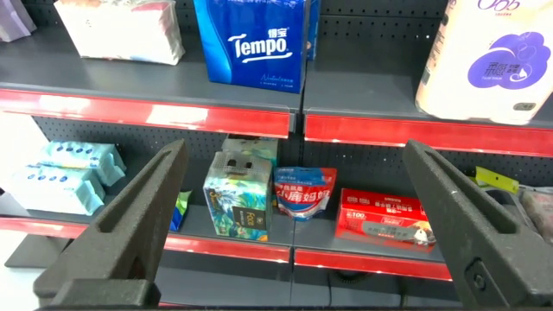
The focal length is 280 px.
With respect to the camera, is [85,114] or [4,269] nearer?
[85,114]

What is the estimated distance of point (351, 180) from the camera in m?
0.843

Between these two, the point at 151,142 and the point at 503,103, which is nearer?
the point at 503,103

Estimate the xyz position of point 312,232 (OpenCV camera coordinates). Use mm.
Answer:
(86, 187, 723)

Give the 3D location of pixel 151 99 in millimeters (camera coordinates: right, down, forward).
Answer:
(-200, -94, 444)

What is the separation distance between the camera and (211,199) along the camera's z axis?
0.604 meters

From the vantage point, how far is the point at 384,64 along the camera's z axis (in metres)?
0.543

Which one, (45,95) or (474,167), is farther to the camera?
(474,167)

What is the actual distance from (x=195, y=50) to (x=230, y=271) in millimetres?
766

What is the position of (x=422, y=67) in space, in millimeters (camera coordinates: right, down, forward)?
(270, -172, 531)

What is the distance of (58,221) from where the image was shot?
0.745 meters

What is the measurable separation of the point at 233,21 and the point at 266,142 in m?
0.337

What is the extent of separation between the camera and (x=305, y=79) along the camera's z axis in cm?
50.4

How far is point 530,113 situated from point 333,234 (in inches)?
18.21

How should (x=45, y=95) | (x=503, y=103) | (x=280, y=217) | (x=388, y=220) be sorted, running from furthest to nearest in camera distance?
(x=280, y=217) → (x=388, y=220) → (x=45, y=95) → (x=503, y=103)

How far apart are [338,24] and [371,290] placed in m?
0.880

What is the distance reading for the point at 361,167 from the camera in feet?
2.740

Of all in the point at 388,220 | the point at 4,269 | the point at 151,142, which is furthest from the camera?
the point at 4,269

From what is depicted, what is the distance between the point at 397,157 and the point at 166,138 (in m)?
0.678

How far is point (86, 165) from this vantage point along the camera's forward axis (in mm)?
765

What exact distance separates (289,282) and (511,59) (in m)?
0.891

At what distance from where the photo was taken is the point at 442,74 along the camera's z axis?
1.249ft

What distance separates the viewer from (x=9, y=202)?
2.637 ft
